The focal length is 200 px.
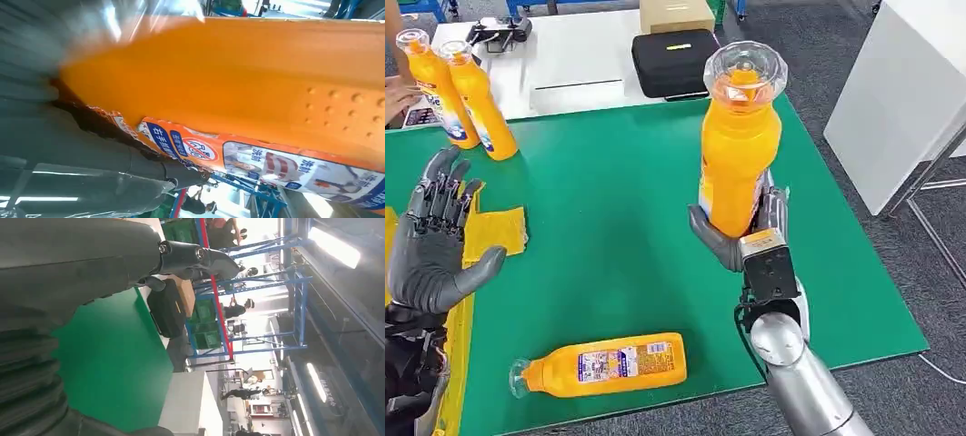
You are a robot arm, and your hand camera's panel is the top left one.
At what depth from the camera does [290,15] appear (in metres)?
5.123

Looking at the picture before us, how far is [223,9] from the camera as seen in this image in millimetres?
2380

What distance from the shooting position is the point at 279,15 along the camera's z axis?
204.48 inches
